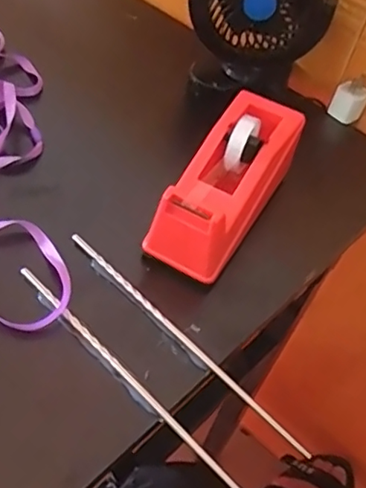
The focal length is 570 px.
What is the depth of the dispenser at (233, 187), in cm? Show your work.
Edge pixels: (277, 103), (169, 266)
Actual size ≈ 15.2 cm
Apparent size = √((277 − 169)² + (266 − 103)²) = 196 px
Depth = focal length × actual size / apparent size = 570 × 15.2 / 196 = 44.2 cm
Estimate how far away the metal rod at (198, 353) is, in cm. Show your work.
Edge pixels: (72, 237), (309, 457)
Actual size ≈ 22.5 cm
Apparent size = √((309 − 72)² + (457 − 237)²) = 323 px
Depth = focal length × actual size / apparent size = 570 × 22.5 / 323 = 39.7 cm
